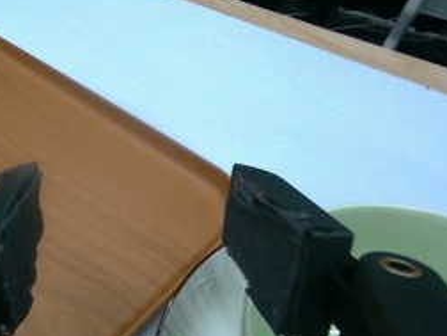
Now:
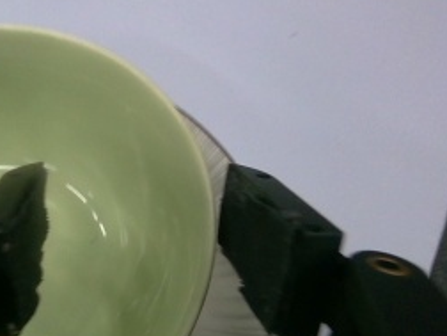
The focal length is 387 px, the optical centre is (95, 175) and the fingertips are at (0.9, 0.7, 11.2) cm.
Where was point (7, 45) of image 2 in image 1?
[417, 224]
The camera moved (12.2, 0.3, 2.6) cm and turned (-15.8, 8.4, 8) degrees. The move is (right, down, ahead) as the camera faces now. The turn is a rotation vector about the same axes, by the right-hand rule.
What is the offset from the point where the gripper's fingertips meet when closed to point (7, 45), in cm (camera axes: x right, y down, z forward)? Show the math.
Same point in image 1: (417, 224)
Lens distortion: small
Corrected for the turn = (417, 224) rotated by (15.8, -8.4, -8) degrees = (332, 79)
Shift in x = 332 − 7 = 325 px
Pixels from centre = 332 − 95 = 237 px
Depth = (focal length × move right − pixels from centre × move ahead) ÷ shift = (387 × 12.2 − 237 × 2.6) ÷ 325 = (4721.4 − 616.2) ÷ 325 = 4105.2 ÷ 325 = 12.6 cm
Right of the camera = (x − centre x) × depth ÷ focal length = (7 − 95) × 12.6 ÷ 387 = -2.9 cm
Down from the camera = (y − centre y) × depth ÷ focal length = (45 − 175) × 12.6 ÷ 387 = -4.2 cm
From the fingertips = (right, down, depth) − fingertips = (-2.9, -4.2, 12.6) − (0.9, 0.7, 11.2) = (-3.8, -4.9, 1.4) cm
If I closed now, would that point be between the fingertips? no
